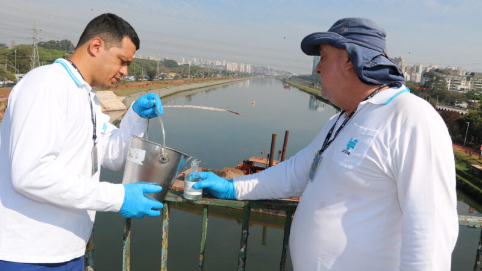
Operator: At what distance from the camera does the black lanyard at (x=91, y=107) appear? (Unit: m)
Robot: 1.516m or so.
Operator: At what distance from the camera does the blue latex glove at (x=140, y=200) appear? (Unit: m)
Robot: 1.529m or so.
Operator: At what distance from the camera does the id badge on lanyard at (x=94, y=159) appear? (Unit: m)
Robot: 1.564m or so.
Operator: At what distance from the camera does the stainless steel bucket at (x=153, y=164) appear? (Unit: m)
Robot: 1.571m or so.
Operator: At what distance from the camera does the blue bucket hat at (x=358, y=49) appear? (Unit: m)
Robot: 1.400m or so.
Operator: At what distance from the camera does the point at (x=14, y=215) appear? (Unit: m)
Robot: 1.340m or so.
